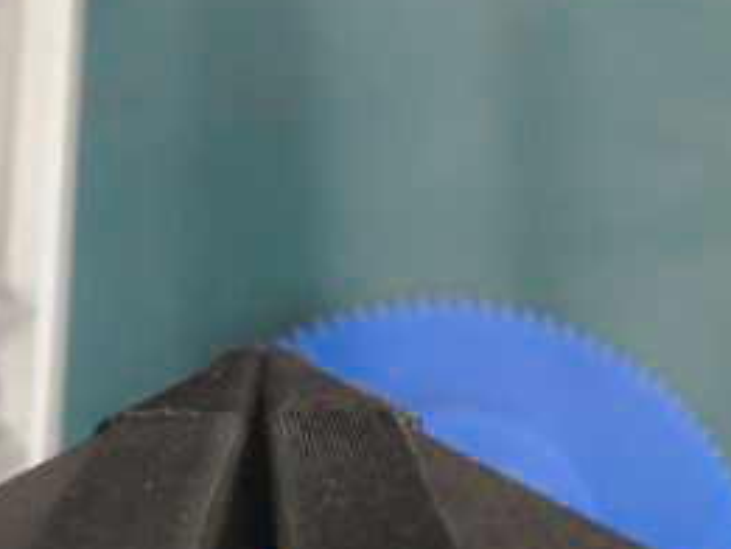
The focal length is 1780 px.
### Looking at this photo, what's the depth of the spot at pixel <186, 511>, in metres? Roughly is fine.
0.12 metres

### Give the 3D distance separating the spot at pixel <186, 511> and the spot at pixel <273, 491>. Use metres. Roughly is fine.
0.01 metres

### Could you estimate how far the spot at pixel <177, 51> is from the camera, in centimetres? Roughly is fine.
46 centimetres

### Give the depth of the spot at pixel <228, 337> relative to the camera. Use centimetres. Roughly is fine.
41 centimetres

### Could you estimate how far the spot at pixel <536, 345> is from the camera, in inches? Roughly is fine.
16 inches

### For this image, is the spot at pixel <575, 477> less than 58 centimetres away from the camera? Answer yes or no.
yes

